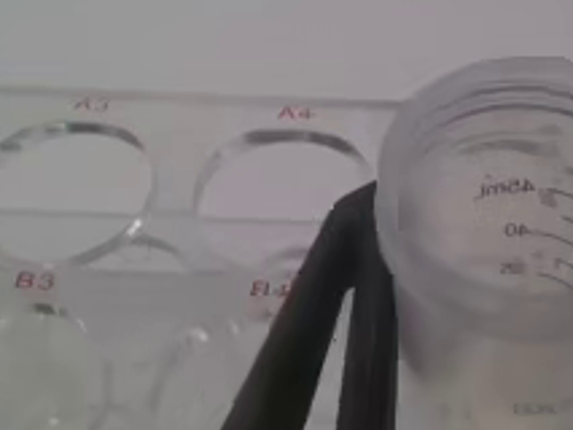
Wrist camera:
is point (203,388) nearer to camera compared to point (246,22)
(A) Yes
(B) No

A

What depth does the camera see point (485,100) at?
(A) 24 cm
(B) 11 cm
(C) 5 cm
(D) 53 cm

B

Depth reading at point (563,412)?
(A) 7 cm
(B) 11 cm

B

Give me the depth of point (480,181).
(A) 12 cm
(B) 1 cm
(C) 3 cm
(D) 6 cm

A

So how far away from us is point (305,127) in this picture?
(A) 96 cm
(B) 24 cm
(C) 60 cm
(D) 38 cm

B

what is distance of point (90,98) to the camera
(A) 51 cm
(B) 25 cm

B

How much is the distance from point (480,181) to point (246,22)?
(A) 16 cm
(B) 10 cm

A

